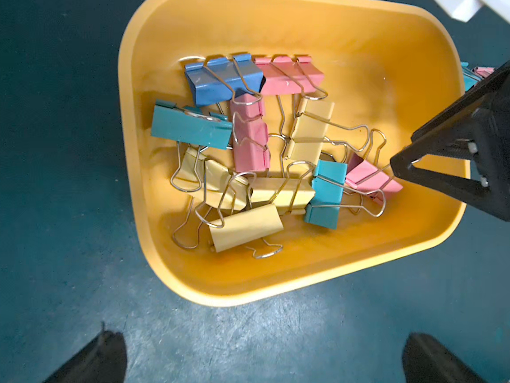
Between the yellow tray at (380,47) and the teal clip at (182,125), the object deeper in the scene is the yellow tray.
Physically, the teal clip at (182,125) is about 2 in in length.
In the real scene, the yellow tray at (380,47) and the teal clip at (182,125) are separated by 7 in, point to point.
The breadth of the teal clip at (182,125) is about 1 in.
